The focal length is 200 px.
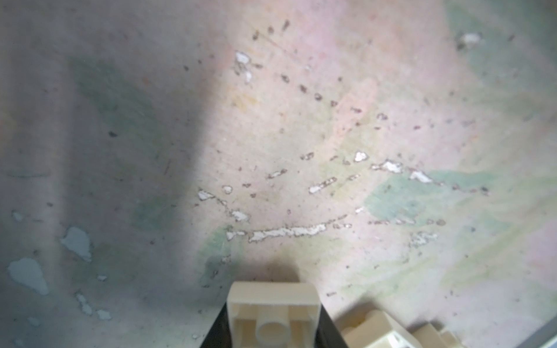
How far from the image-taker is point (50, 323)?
0.094m

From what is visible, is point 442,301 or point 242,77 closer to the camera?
point 242,77

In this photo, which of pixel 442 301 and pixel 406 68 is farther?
pixel 442 301

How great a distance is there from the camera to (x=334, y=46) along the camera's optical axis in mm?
64

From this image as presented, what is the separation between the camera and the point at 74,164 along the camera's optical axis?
7.2 centimetres

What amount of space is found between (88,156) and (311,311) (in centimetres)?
9.8

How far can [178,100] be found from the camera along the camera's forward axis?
0.067m

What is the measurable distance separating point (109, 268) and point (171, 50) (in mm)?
91

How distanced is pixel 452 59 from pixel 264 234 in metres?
0.085

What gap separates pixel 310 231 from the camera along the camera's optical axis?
0.270ft

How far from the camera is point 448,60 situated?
6.6 cm

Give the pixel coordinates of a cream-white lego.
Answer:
(273, 304)

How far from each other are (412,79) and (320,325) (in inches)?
3.37

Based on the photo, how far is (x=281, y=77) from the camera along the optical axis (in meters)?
0.066

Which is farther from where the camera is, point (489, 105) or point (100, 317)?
point (100, 317)

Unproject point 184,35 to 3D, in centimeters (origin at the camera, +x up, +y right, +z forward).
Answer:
(3.9, -2.9, 6.2)

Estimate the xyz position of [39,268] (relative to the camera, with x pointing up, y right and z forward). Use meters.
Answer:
(-0.040, -0.110, 0.084)

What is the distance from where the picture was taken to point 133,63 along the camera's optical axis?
2.50 inches
